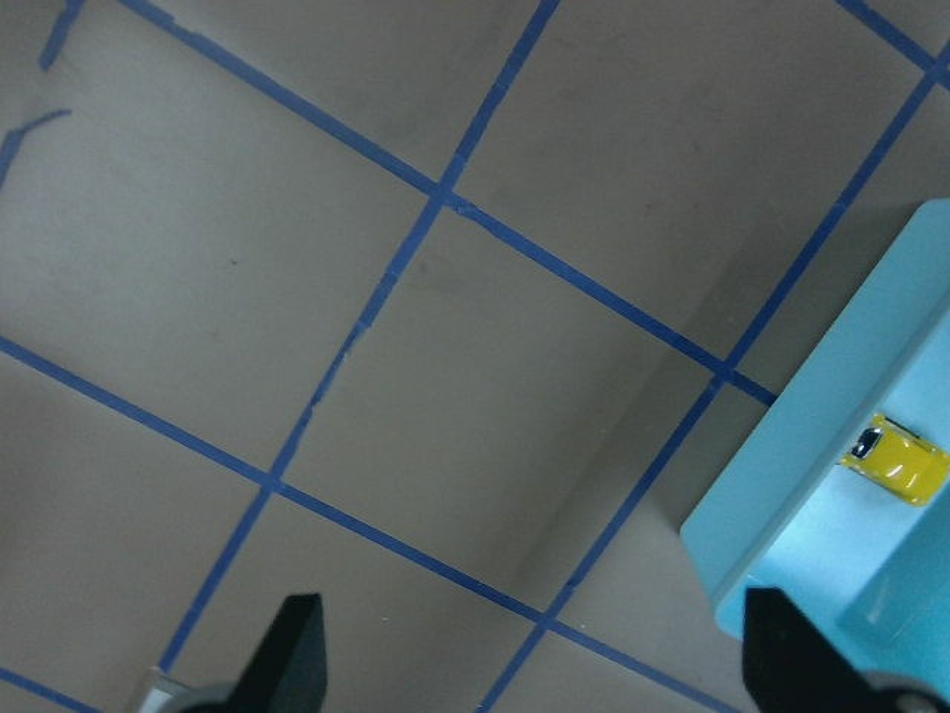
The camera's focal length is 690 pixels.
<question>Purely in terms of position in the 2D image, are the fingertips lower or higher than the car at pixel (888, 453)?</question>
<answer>Lower.</answer>
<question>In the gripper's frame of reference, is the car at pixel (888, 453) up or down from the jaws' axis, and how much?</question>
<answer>Down 1.6 in.</answer>
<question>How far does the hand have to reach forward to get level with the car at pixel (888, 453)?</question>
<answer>12.6 in.</answer>
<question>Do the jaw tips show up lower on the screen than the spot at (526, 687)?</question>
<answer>No.</answer>
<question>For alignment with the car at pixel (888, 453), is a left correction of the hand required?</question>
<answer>No.</answer>
